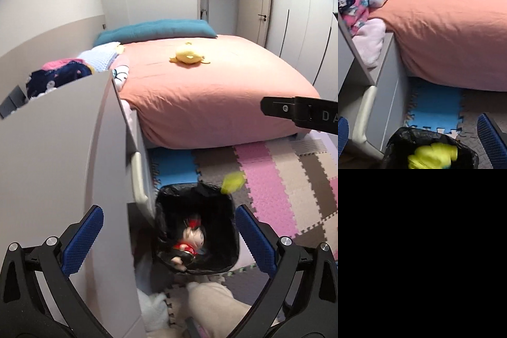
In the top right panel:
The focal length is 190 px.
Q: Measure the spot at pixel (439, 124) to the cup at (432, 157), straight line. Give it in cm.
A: 28.6
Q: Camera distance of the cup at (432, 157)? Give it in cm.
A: 68.2
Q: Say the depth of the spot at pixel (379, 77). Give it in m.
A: 0.641
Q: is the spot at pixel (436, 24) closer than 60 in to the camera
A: Yes
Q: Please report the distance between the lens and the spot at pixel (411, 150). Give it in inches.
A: 28.2
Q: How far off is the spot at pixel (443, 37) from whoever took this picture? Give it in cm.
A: 73.2
